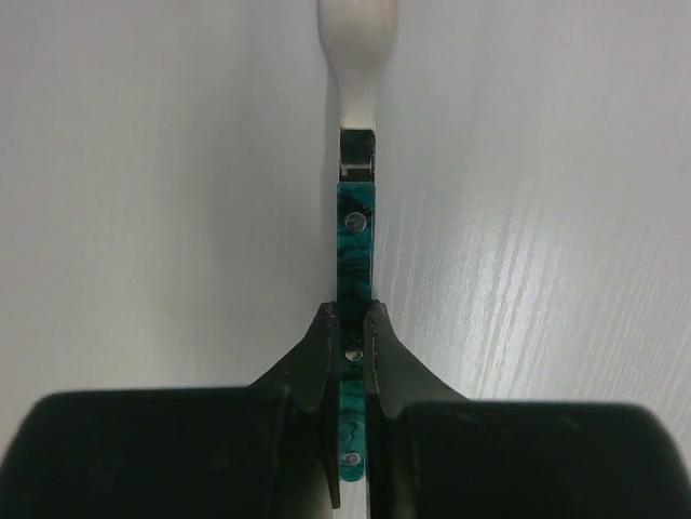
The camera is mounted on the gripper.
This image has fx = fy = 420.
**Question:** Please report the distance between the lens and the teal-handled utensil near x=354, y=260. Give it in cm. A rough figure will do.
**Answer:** It's 14 cm away.

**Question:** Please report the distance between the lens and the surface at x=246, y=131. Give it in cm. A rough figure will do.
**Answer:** It's 14 cm away.

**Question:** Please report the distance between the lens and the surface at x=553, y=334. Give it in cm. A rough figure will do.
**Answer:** It's 16 cm away.

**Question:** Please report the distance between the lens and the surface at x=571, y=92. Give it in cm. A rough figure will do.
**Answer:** It's 14 cm away.

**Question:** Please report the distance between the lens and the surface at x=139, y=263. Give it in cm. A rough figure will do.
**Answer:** It's 15 cm away.

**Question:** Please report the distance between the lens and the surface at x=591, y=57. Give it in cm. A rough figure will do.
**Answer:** It's 13 cm away.

